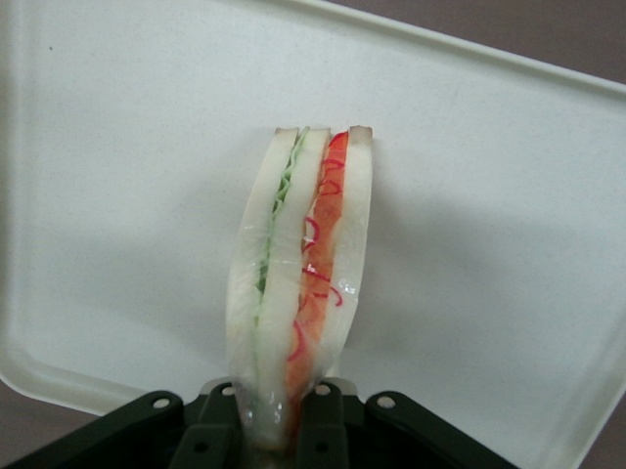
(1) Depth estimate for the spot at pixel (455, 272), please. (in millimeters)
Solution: approximately 215 millimeters
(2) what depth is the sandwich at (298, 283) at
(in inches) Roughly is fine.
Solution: approximately 5 inches
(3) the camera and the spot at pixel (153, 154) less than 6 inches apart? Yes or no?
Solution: no
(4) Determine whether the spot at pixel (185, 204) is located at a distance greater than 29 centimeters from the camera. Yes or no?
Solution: no
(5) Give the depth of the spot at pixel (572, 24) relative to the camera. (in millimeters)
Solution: approximately 178 millimeters
